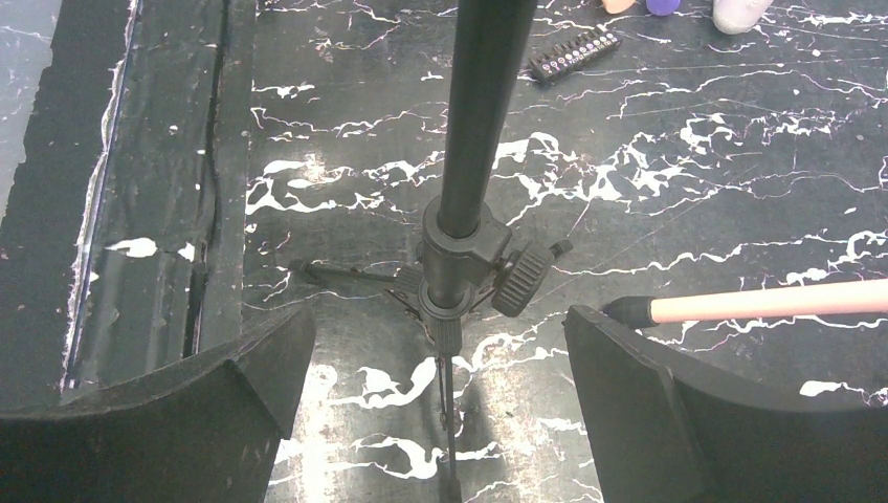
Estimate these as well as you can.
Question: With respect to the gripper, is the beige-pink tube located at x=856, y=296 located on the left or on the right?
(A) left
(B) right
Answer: (B) right

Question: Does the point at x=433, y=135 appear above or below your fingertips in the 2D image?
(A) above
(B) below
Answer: (A) above

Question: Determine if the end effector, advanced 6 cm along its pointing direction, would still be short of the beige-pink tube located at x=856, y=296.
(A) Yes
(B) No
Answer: (B) No

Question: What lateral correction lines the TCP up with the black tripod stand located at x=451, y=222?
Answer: Right 0.4 cm.

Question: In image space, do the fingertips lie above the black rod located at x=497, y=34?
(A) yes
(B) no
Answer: (B) no

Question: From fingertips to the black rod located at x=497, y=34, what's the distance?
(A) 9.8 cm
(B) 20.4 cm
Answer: (A) 9.8 cm

